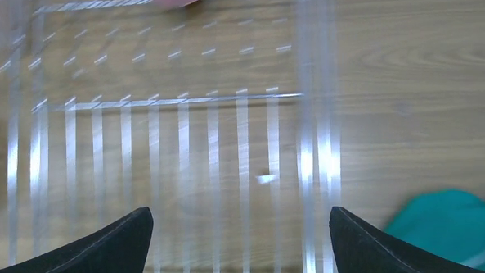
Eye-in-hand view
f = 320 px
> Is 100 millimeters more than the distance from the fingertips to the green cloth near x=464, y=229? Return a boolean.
False
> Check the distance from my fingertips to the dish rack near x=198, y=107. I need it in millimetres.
225 millimeters
